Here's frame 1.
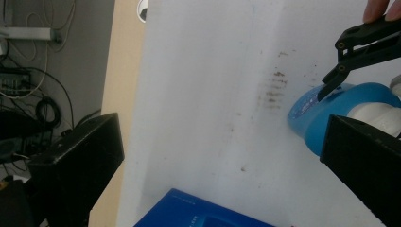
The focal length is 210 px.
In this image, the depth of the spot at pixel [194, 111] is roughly 390 mm.
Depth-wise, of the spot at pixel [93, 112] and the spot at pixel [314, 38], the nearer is the spot at pixel [314, 38].
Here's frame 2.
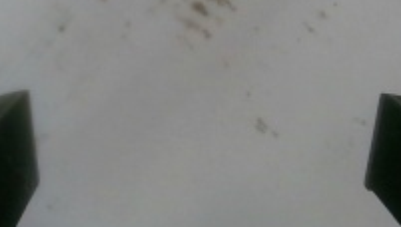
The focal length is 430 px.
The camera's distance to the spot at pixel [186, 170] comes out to 272 mm.
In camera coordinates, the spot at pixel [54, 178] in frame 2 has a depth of 272 mm.
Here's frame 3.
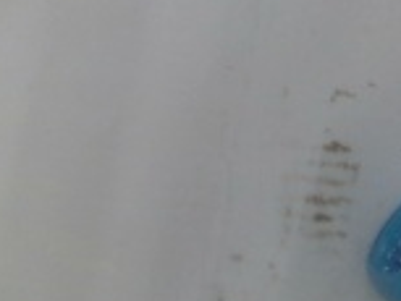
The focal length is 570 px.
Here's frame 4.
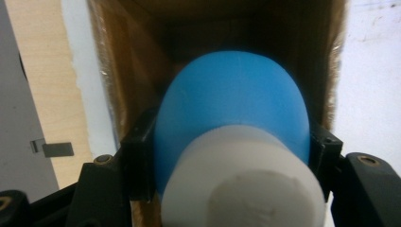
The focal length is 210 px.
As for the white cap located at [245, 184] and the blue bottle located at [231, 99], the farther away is the blue bottle.
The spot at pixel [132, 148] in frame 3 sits 389 mm from the camera.
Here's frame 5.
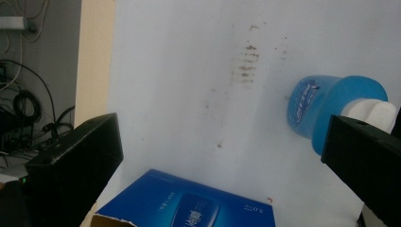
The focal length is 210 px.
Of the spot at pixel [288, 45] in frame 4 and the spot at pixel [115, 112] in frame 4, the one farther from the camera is the spot at pixel [288, 45] in frame 4.
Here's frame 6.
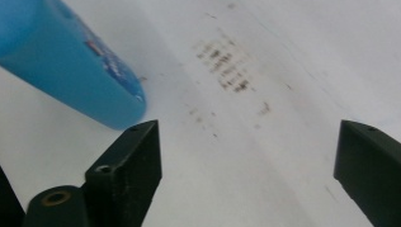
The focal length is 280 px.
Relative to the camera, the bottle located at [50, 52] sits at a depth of 150 mm.
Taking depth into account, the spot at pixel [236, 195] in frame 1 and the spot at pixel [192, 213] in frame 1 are 88 mm apart.
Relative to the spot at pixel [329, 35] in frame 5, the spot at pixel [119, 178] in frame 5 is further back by 126 mm.
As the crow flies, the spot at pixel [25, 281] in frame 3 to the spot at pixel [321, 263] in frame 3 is 207 mm.
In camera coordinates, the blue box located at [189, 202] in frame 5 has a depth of 331 mm.
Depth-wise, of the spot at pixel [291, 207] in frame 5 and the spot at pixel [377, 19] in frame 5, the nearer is the spot at pixel [377, 19] in frame 5.
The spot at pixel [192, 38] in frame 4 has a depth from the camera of 237 mm.
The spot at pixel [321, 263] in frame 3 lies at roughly 374 mm from the camera.
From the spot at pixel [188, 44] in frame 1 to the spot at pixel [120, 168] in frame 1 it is 310 mm.
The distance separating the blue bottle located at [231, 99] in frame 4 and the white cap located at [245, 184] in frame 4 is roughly 31 mm.
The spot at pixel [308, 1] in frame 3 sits 375 mm from the camera.
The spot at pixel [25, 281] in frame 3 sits 399 mm from the camera.
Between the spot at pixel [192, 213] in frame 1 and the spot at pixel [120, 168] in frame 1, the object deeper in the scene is the spot at pixel [120, 168] in frame 1.
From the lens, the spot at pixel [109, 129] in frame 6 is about 280 mm away.
